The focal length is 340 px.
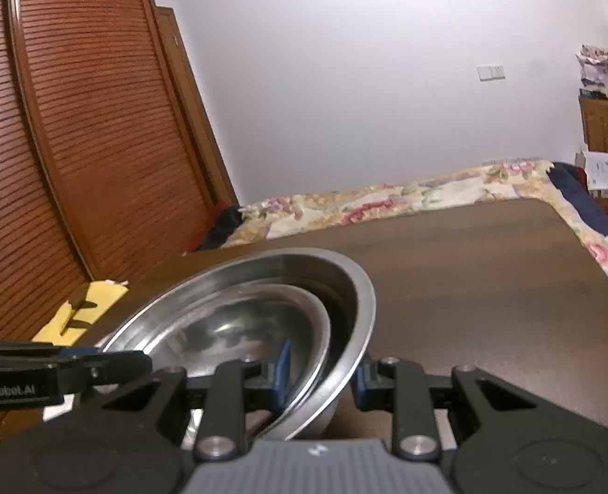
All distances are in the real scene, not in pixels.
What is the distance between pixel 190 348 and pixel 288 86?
2268 millimetres

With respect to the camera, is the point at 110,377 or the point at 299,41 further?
the point at 299,41

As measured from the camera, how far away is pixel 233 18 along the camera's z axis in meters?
2.020

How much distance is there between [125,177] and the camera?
1126 mm

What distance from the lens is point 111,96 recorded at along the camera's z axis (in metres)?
1.058

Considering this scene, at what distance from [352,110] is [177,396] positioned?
225.6cm

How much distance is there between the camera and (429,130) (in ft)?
6.571

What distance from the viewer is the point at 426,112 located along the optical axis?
6.423ft

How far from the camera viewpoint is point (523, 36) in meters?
1.500

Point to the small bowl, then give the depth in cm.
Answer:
(248,326), 20.0 cm

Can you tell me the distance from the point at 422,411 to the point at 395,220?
0.426 meters

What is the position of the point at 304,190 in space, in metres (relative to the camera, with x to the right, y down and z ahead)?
(0.006, -0.413, 2.478)

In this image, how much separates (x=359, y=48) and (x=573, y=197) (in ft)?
5.143

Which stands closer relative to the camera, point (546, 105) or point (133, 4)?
point (133, 4)

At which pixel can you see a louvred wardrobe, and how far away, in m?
[61, 144], 0.865 m

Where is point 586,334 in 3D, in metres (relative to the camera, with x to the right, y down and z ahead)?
(0.203, 0.061, 0.180)

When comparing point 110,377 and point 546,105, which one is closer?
point 110,377

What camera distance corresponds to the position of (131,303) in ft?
1.678

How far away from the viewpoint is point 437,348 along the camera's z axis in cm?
23.3
